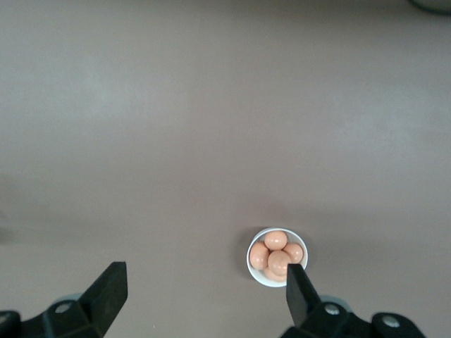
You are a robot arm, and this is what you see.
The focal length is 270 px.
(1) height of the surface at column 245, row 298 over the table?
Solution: 0.0 centimetres.
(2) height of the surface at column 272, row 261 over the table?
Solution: 6.6 centimetres.
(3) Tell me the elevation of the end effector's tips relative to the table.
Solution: 38.8 centimetres.
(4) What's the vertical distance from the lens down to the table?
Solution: 54.5 centimetres.
